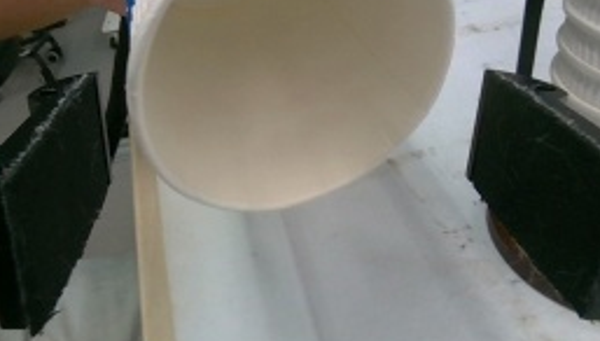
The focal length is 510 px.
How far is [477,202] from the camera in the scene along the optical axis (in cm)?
28.1

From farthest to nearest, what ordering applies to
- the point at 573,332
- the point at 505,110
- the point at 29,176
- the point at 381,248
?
the point at 381,248 > the point at 573,332 > the point at 505,110 > the point at 29,176

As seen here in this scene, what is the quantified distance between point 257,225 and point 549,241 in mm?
202

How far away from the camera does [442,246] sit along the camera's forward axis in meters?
0.260

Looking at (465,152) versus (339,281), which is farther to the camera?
(465,152)

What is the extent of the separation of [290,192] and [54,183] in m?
0.064

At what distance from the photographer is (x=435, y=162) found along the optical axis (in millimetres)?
309

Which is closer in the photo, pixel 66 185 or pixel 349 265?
pixel 66 185

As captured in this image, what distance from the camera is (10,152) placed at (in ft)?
0.233

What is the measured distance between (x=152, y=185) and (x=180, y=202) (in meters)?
0.028

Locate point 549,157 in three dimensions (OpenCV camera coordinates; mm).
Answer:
(42, -2, 91)

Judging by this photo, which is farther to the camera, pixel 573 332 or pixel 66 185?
pixel 573 332

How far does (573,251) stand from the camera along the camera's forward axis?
87 millimetres

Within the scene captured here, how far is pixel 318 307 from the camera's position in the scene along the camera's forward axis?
0.239 meters

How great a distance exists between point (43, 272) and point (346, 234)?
0.206 m

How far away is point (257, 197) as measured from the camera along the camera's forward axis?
0.129 metres

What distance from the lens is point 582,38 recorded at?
0.623ft

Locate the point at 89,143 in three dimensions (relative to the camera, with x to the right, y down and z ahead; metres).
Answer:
(-0.041, -0.005, 0.096)

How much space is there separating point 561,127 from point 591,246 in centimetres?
1.9

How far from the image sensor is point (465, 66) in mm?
389

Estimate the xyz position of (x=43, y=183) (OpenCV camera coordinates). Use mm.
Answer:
(-40, 2, 76)

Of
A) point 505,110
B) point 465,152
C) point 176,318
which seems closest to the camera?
point 505,110

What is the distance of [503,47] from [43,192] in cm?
39.7
